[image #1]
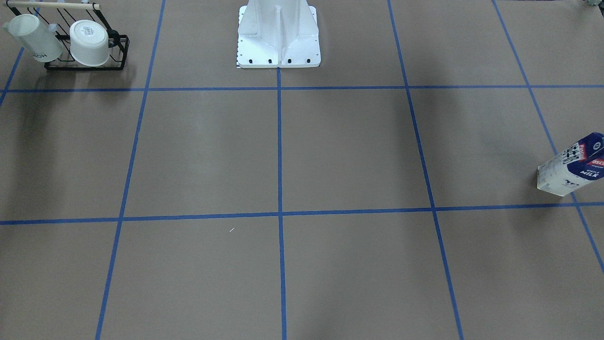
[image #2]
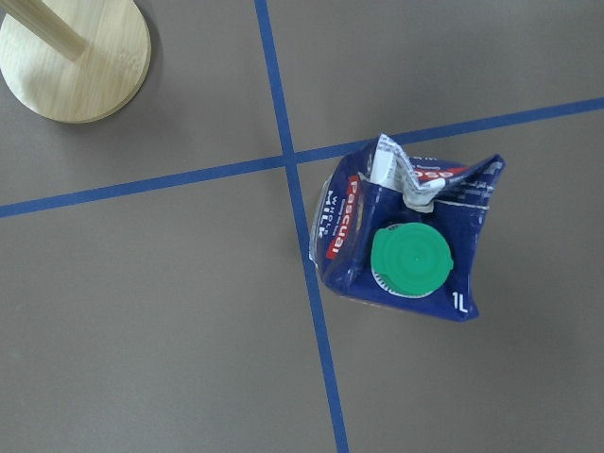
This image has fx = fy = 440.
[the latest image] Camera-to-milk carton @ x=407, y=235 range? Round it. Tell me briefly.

Estimated at 7 in.

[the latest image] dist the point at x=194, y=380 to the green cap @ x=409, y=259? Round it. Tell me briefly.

Around 10 in, point to point.

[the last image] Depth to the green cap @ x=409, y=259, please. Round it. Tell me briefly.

Somewhere near 7 in.

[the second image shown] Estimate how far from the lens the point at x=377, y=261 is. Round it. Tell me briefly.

7 in, roughly.

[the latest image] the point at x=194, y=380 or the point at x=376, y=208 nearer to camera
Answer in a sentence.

That's the point at x=376, y=208.

